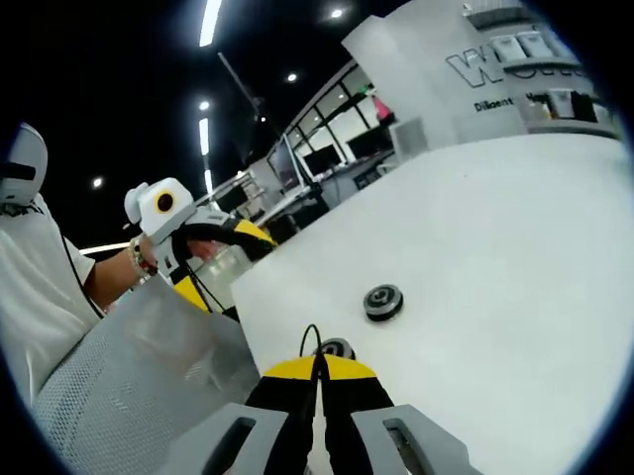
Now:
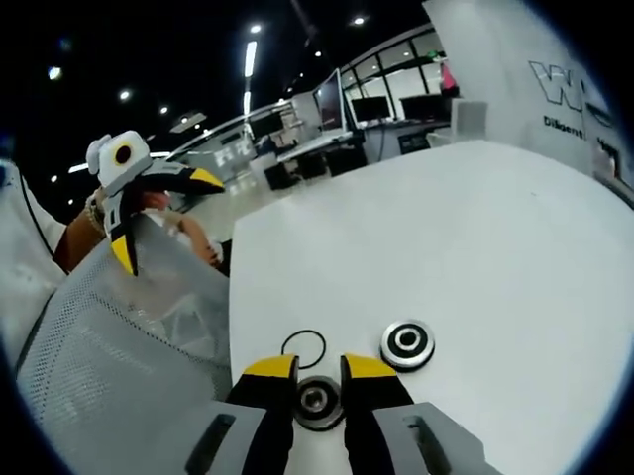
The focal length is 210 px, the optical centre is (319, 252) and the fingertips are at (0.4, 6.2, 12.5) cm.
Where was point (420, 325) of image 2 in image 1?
[388, 286]
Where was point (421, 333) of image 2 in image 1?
[390, 290]
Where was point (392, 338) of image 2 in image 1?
[369, 300]
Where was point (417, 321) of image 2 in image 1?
[386, 284]
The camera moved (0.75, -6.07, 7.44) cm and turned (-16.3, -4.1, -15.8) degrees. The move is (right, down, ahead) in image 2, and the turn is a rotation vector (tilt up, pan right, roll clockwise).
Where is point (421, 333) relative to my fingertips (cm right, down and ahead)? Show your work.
Same point in image 1: (390, 290)
Lens distortion: too large to triangulate
Depth ~ 13.5 cm
Right of the camera ~ 7.6 cm
Down from the camera ~ 6.1 cm
Offset = (right, down, depth) - fingertips = (7.6, 6.1, 13.5) - (0.4, 6.2, 12.5) = (7.2, -0.1, 1.0) cm
Between the fingers? no
